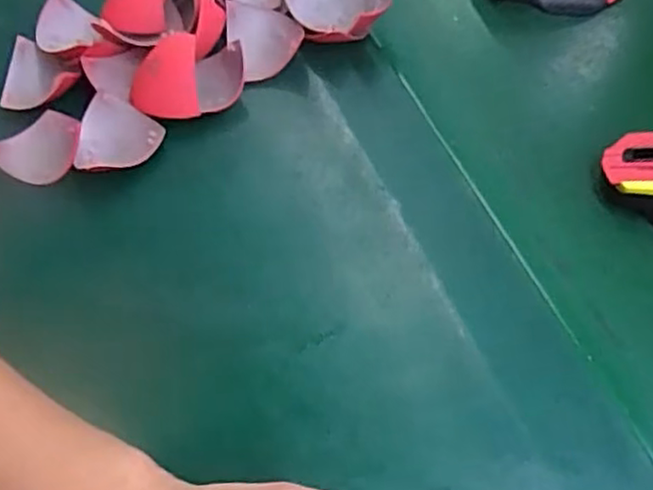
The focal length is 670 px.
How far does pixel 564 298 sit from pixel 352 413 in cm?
14.3

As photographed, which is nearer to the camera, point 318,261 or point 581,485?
point 581,485

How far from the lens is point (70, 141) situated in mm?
435

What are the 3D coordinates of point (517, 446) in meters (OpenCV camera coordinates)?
(0.096, 0.101, 0.333)

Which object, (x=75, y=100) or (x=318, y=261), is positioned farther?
(x=75, y=100)

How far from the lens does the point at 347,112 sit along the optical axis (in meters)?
0.47

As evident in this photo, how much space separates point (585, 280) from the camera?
1.292 ft

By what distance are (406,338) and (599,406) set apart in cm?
10.6

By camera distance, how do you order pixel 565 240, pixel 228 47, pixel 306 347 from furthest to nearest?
pixel 228 47 > pixel 565 240 > pixel 306 347

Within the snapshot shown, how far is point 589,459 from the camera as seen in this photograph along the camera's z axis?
328 mm

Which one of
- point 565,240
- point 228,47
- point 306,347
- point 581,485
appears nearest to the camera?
point 581,485

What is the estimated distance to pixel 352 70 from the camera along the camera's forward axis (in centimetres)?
49.0

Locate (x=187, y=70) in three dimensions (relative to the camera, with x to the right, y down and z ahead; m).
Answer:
(-0.091, -0.114, 0.446)

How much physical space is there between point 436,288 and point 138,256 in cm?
18.2

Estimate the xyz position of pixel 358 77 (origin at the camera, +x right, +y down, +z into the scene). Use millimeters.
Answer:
(23, -119, 484)

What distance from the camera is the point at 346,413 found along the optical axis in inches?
13.69

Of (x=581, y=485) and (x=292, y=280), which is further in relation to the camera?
(x=292, y=280)

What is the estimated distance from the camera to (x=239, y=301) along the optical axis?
38.8cm

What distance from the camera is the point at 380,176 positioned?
0.43 meters

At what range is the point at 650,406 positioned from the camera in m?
0.35

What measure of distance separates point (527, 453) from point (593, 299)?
0.350 ft

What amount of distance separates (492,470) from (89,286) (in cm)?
25.2

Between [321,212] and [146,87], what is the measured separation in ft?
0.47
